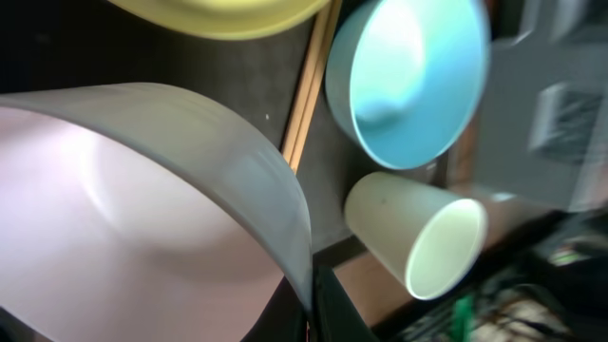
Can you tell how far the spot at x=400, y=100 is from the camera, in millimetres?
Approx. 249 mm.
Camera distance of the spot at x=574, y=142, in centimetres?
Approx. 25.1 cm.
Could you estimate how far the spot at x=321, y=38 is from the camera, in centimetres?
Approx. 19.7 cm.
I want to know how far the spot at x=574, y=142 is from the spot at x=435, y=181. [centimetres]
Approx. 11.3 cm.
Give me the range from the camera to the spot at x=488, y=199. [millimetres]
Approx. 381 mm.
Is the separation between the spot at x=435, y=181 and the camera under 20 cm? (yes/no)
No.
